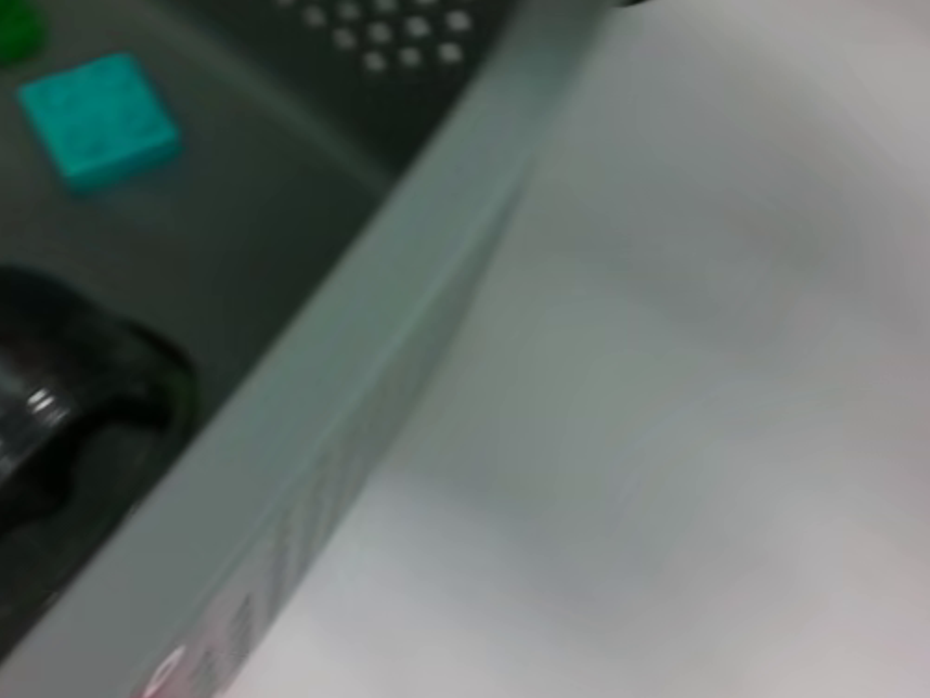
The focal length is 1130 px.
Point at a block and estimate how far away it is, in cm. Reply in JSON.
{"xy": [104, 129], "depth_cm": 29.3}
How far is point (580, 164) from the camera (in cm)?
31.8
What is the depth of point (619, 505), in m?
0.274
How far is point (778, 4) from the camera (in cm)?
35.3
